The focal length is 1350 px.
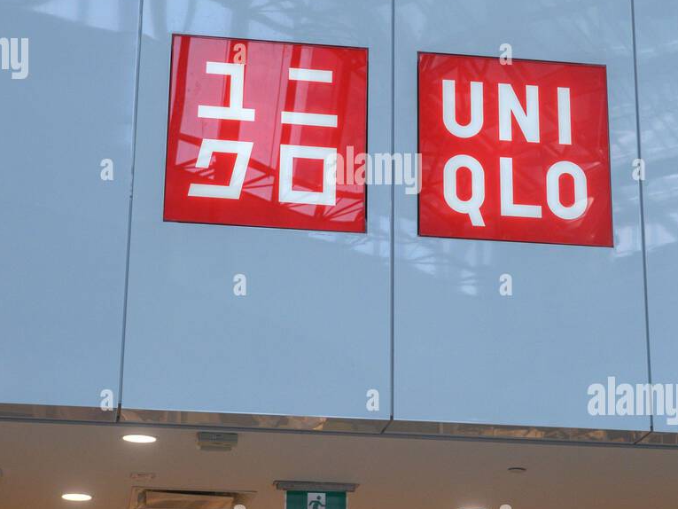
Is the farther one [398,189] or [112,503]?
[112,503]

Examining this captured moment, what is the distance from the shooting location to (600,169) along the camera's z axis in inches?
303

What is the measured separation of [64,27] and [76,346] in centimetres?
180

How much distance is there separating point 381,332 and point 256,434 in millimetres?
879

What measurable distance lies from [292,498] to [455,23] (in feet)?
10.4

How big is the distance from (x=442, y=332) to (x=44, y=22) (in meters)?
2.79

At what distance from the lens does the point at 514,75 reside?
25.5 feet

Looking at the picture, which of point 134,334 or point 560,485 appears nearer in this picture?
point 134,334

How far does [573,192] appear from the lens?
7.64 meters

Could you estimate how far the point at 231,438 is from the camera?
7.44m

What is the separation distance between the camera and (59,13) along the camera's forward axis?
750 cm

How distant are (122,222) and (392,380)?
1677mm

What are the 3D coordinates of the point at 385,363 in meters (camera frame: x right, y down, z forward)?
(0.25, 0.58, 7.27)

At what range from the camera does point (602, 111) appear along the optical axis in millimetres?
7784

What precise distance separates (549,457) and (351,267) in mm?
1642

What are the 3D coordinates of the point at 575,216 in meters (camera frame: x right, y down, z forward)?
(1.34, -0.21, 7.61)

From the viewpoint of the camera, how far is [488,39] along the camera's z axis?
308 inches

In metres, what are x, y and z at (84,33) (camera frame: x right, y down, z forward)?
(-1.42, -1.23, 7.50)

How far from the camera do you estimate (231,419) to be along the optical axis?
281 inches

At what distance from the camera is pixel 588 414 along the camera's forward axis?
24.1ft

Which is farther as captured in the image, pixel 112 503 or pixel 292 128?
pixel 112 503
